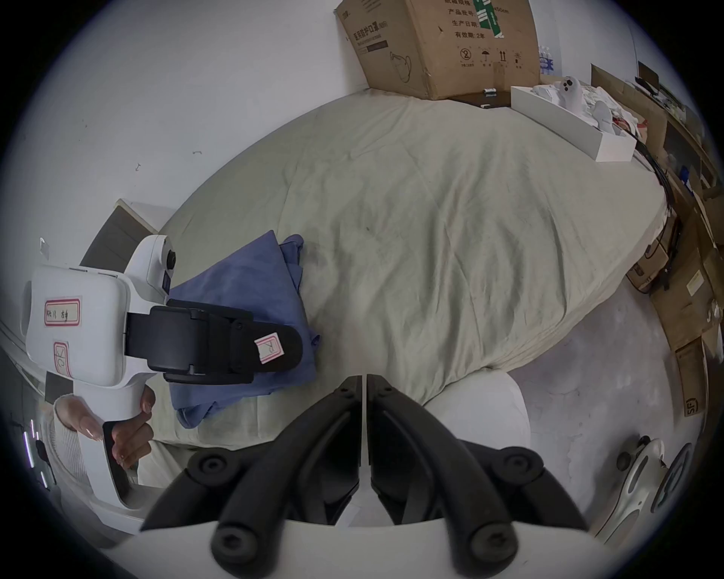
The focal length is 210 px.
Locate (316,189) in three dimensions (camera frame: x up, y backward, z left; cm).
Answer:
(16.7, -32.6, 7.6)

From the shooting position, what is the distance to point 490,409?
0.424 feet

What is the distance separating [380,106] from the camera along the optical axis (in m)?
0.49

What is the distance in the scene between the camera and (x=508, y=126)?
0.28m

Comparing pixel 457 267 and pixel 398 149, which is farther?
pixel 398 149

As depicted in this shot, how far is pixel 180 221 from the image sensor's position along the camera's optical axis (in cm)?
66.2

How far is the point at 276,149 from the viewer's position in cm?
56.2

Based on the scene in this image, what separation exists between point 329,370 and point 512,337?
15.9 cm

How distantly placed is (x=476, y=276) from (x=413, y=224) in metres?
0.09

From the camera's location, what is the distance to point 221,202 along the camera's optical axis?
50.2 centimetres

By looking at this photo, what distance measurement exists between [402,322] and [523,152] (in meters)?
0.34

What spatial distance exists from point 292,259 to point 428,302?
0.527ft

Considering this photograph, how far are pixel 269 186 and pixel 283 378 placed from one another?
0.41m

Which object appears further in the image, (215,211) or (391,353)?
(215,211)

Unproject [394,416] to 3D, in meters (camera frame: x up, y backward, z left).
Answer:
(-0.047, -0.070, -0.012)

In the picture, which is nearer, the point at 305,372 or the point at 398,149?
the point at 305,372

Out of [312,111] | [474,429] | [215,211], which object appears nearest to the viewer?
[474,429]

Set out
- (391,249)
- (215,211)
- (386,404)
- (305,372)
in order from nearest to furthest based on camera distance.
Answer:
(386,404) → (305,372) → (391,249) → (215,211)

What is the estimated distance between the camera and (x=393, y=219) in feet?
0.79

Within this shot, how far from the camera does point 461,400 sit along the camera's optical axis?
5.50 inches

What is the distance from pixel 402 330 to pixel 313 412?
0.381 ft

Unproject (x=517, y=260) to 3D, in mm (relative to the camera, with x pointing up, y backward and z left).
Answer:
(28, -167, -148)

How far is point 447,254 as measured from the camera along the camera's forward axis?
19.5 centimetres
